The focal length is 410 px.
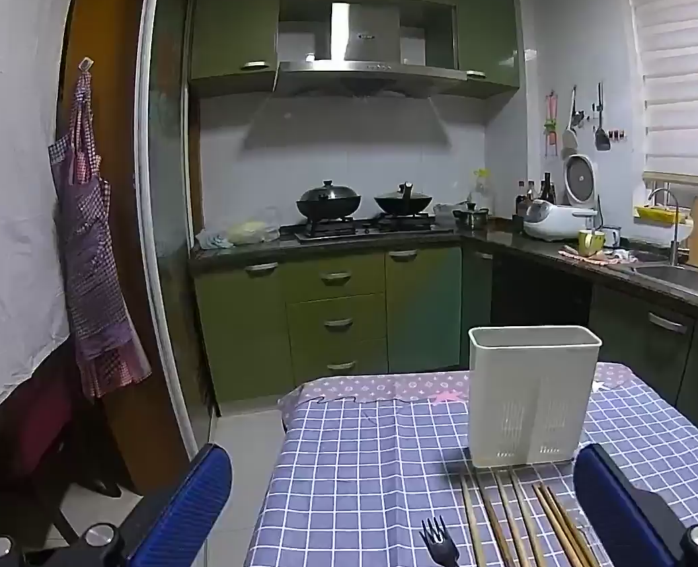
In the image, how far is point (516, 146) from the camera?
2.18 metres

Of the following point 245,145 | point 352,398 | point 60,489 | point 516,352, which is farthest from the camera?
point 245,145

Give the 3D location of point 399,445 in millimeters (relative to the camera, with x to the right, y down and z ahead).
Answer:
(62, 206, 497)

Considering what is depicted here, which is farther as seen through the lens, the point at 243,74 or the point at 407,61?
the point at 407,61

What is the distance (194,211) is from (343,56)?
1.09m

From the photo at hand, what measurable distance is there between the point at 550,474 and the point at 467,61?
7.077 ft

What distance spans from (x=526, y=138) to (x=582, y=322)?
1.32 metres

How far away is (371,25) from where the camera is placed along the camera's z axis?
1.91 m

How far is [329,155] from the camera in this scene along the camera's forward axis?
230.8 centimetres

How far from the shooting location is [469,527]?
1.132 feet

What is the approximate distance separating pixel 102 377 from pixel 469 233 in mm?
1729

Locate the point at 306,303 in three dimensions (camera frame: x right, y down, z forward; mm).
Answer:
(-195, 90, 1890)

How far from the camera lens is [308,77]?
74.18 inches

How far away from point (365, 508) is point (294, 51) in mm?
2394

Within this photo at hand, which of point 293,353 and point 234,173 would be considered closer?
point 293,353

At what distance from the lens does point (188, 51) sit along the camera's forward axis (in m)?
1.66

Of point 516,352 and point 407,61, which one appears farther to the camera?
point 407,61

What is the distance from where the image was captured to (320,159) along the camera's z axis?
7.543 ft

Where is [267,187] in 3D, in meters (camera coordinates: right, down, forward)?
(-0.460, -0.540, 2.267)

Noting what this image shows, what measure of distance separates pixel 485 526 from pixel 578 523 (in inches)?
3.92

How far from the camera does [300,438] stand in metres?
0.53

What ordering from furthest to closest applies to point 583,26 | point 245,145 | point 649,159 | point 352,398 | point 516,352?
point 245,145, point 583,26, point 649,159, point 352,398, point 516,352

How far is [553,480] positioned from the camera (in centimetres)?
39.1
